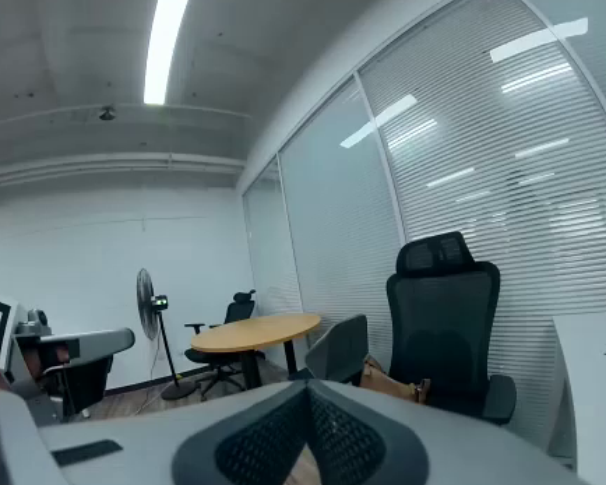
The distance from the camera to the spot at (144, 168) is 2.2 m.
Depth-wise, of the bag @ (394, 386) and the spot at (314, 313), the nearer is the bag @ (394, 386).
Along the camera's viewing axis, the chair @ (443, 320) is 0.8 m out.
From the camera, the spot at (136, 141) is more distant than the spot at (390, 288) by 1.3 m.
From the lens, the spot at (151, 351) is about 2.1 m away.
The camera's distance to the spot at (367, 224) comes out to 1.3 m.
The actual distance between the chair @ (443, 320) and the spot at (151, 351) is close to 3.0 m.
